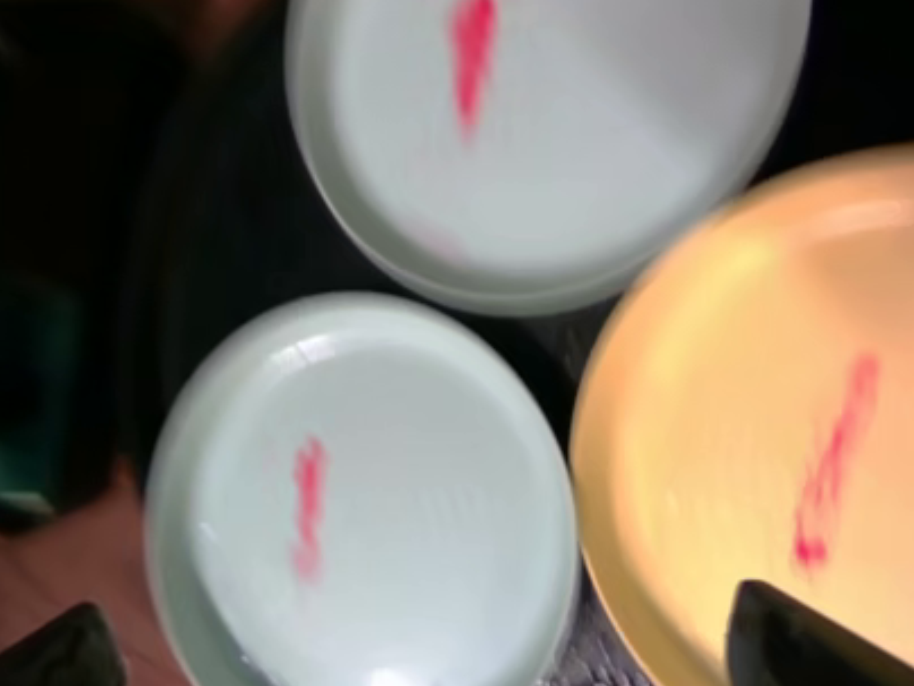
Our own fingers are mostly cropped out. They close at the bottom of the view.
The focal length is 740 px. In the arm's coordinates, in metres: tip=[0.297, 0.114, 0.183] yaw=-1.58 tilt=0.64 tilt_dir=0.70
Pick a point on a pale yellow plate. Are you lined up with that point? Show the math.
Pale yellow plate: at (851, 424)
Where the gripper would land if it went straight down: (624, 507)
Offset right in the picture ≈ 0.068 m
Offset up in the picture ≈ 0.029 m
Picture right, in the arm's axes = (cos(yaw), sin(yaw)) = (cos(-1.58), sin(-1.58)) = (-0.009, -1.000)
Picture up, in the arm's axes = (-sin(yaw), cos(yaw)) = (1.000, -0.009)
Move = offset right * picture right + offset up * picture up = 0.068 * (-0.009, -1.000) + 0.029 * (1.000, -0.009) = (0.028, -0.068) m
Goal = tip + move = (0.297, 0.114) + (0.028, -0.068) = (0.325, 0.046) m
Distance to move = sqrt(0.028^2 + (-0.068)^2) = 0.074 m
Lined up (within 0.02 m)? 0.074 >= 0.02, so no
